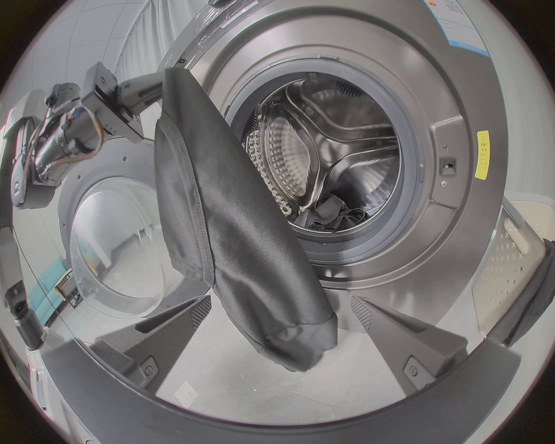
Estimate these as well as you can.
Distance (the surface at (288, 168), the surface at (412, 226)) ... 44.3 cm
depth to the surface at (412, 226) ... 16.0 cm
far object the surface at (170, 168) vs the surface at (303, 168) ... The surface at (303, 168)
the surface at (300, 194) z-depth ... 56.2 cm
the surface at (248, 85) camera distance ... 16.0 cm
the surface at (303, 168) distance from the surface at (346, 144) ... 16.7 cm
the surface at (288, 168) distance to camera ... 52.7 cm
